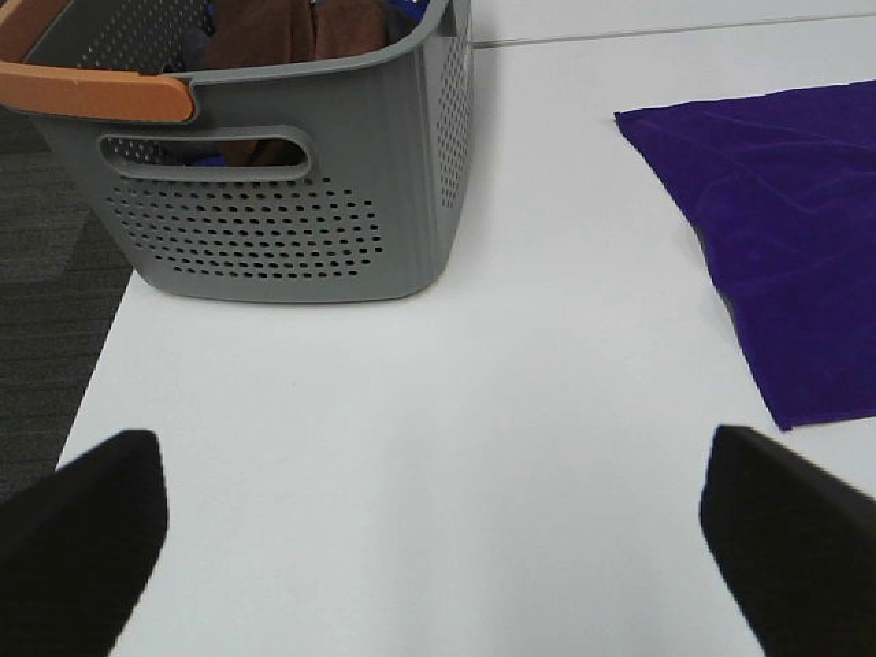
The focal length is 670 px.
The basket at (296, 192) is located 30 cm from the end effector's fingertips.
